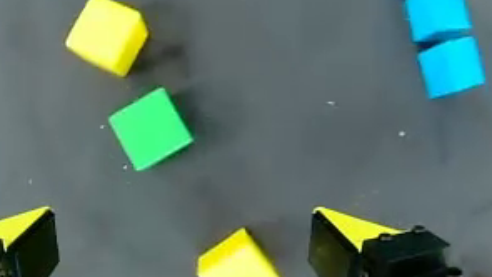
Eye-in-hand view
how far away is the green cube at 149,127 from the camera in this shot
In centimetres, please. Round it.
I'd estimate 16 centimetres.
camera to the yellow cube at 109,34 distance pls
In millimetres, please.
171 millimetres or so.
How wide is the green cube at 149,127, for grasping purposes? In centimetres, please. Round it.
I'd estimate 3 centimetres.
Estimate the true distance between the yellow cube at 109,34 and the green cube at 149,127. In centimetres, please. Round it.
approx 5 centimetres
